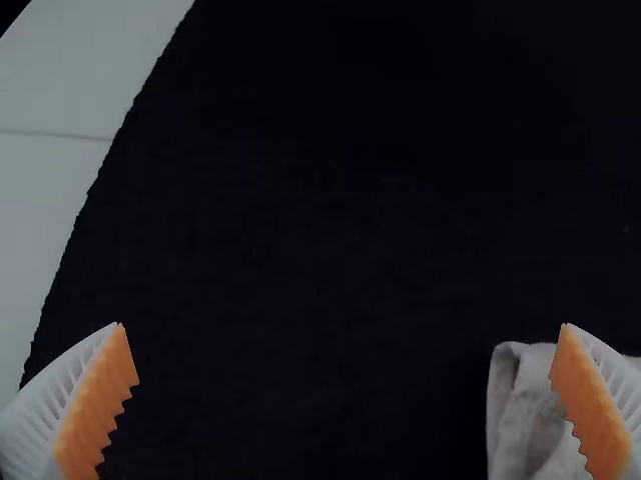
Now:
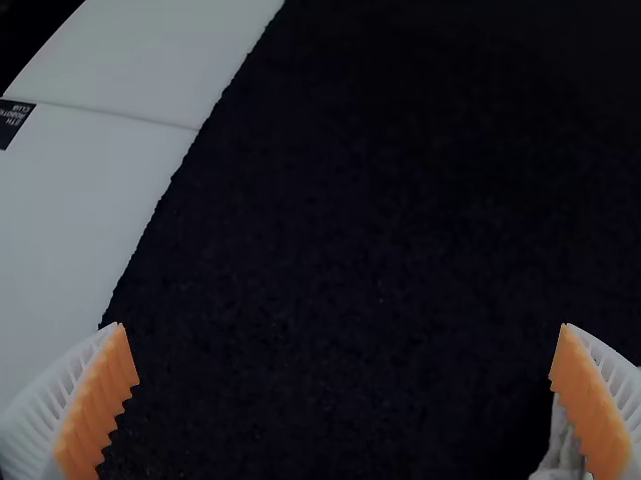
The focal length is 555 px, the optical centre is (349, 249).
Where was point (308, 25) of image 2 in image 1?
[218, 21]
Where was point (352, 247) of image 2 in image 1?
[263, 243]
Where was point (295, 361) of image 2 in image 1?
[214, 364]
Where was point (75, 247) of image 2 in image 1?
[9, 271]
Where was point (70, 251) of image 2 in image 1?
[5, 275]
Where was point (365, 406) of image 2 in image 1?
[287, 404]
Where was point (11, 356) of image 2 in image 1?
out of view
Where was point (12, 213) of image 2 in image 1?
out of view
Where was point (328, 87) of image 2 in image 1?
[236, 82]
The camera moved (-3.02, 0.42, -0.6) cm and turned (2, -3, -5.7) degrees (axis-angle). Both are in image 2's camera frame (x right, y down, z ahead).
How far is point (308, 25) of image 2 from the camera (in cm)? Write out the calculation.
Match in image 1: (218, 21)
Lens distortion: too large to triangulate
Estimated depth ≈ 38.7 cm
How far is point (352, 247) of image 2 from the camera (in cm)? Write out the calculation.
Match in image 1: (263, 243)
Lens distortion: small
With the camera's turn undone = (263, 243) rotated by (-2, 3, 5.7) degrees = (293, 255)
Parallax in x = 293 − 352 = -59 px
Pixels from centre = 293 − 349 = -56 px
Depth = (focal length × move right − pixels from centre × move ahead) ÷ parallax = (555 × (-3.02) − (-56) × (-0.6)) ÷ (-59) = (-1676.1 − 33.6) ÷ (-59) = -1709.7 ÷ (-59) = 29.0 cm
